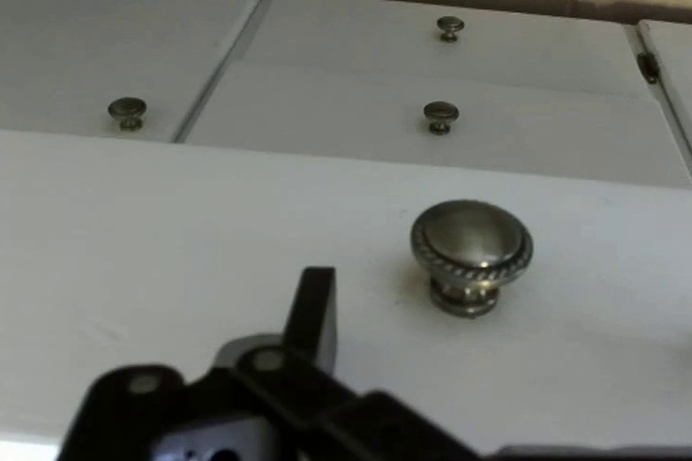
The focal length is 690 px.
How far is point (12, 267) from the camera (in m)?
0.19
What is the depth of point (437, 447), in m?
0.09
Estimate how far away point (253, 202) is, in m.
0.21
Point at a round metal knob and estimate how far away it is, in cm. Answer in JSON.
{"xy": [442, 113], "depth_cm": 56.8}
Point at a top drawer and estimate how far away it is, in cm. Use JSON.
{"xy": [333, 33], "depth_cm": 73.3}
